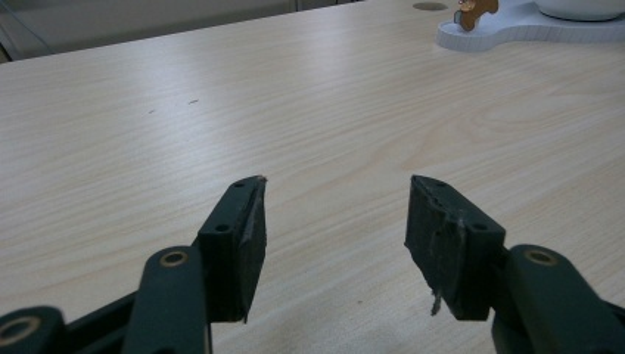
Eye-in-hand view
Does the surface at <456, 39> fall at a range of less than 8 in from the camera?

no

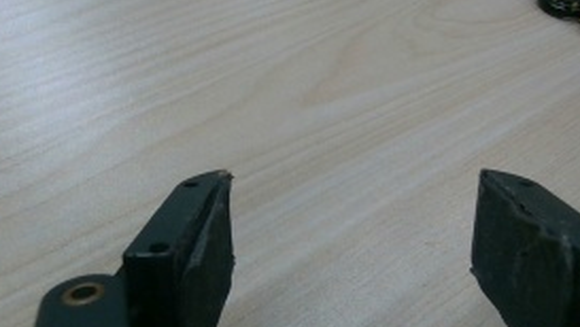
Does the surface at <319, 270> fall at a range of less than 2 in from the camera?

no

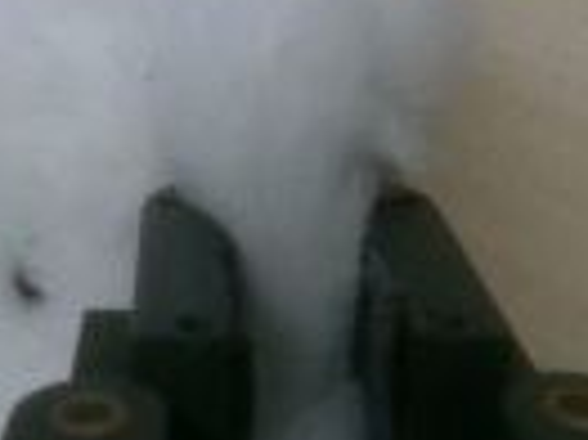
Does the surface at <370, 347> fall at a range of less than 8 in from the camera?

yes

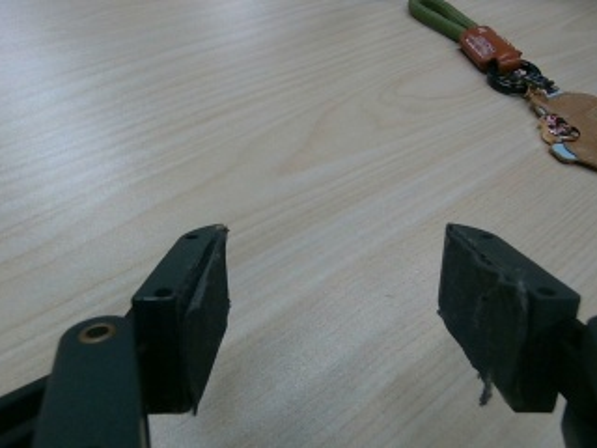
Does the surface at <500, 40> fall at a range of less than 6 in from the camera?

no

